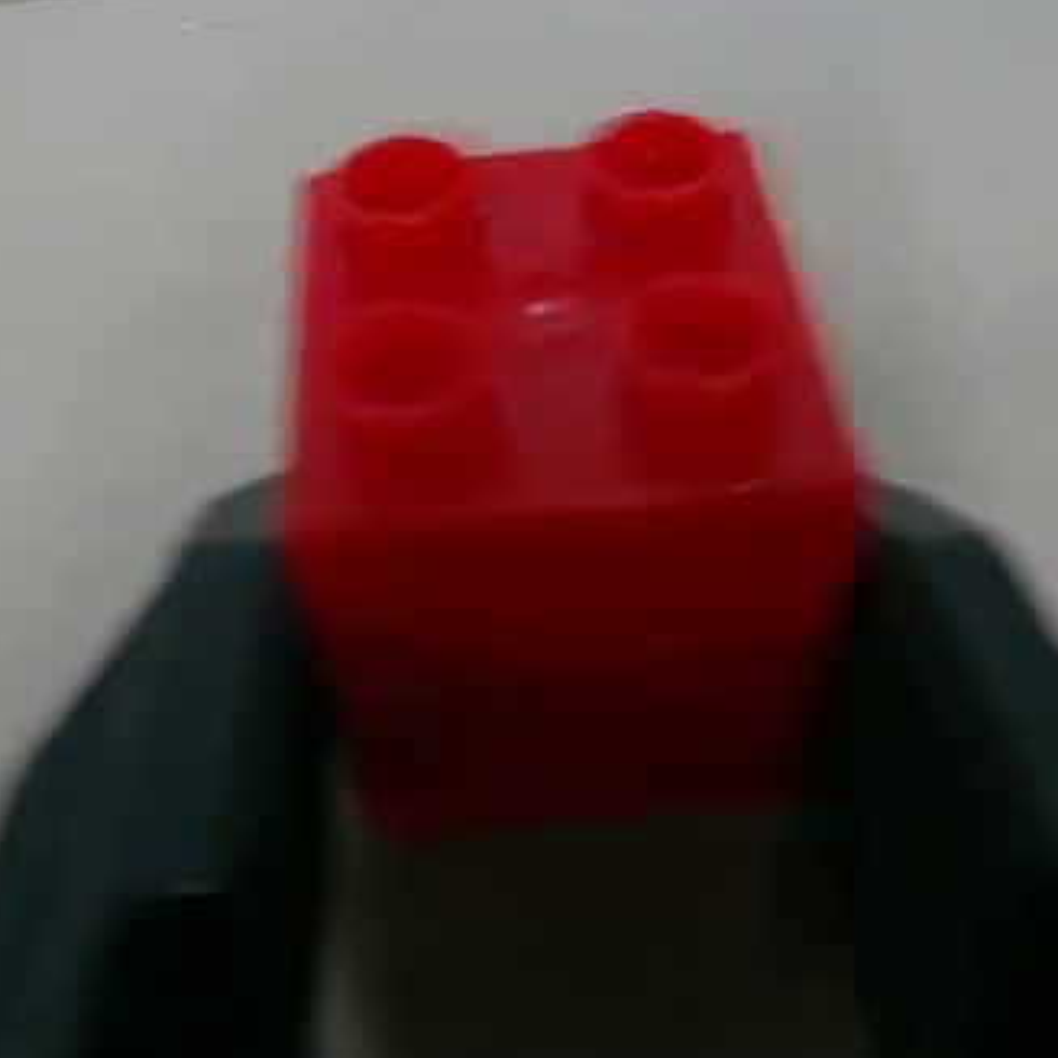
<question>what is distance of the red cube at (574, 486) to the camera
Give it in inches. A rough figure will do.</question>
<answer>Looks like 3 inches.</answer>
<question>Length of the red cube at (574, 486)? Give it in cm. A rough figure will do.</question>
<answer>Probably 5 centimeters.</answer>
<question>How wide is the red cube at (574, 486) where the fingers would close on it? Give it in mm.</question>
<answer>Approximately 31 millimeters.</answer>
